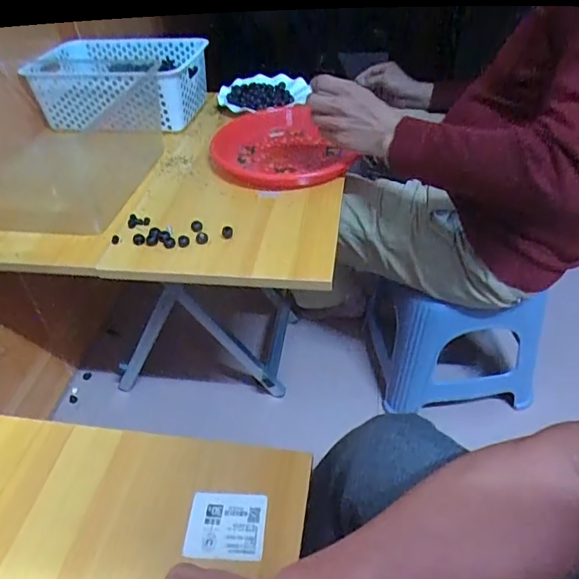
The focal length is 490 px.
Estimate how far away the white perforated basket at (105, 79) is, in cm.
93.3
